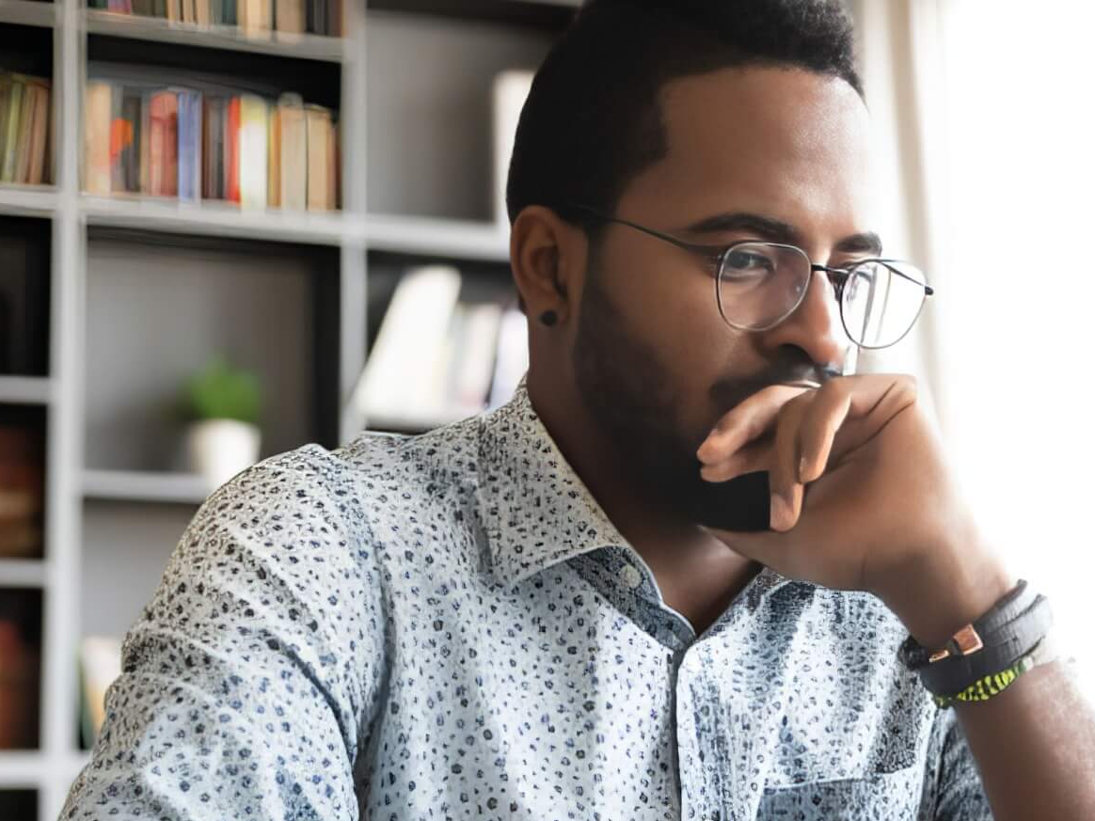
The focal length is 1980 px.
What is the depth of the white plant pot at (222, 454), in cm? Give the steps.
Edge pixels: (183, 454), (260, 454)
True span ≈ 13.0 cm
Span in the image = 260 − 183 = 77 px
Distance = focal length × true span / span in the image = 1980 × 13.0 / 77 = 334.3 cm
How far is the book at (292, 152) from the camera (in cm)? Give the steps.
Edge pixels: (292, 94), (292, 210)
True span ≈ 20.3 cm
Span in the image = 210 − 94 = 116 px
Distance = focal length × true span / span in the image = 1980 × 20.3 / 116 = 346.5 cm
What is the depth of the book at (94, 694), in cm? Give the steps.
Edge pixels: (91, 635), (91, 746)
True span ≈ 18.2 cm
Span in the image = 746 − 635 = 111 px
Distance = focal length × true span / span in the image = 1980 × 18.2 / 111 = 324.6 cm
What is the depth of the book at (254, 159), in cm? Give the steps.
Edge pixels: (253, 95), (253, 209)
True span ≈ 19.8 cm
Span in the image = 209 − 95 = 114 px
Distance = focal length × true span / span in the image = 1980 × 19.8 / 114 = 343.9 cm
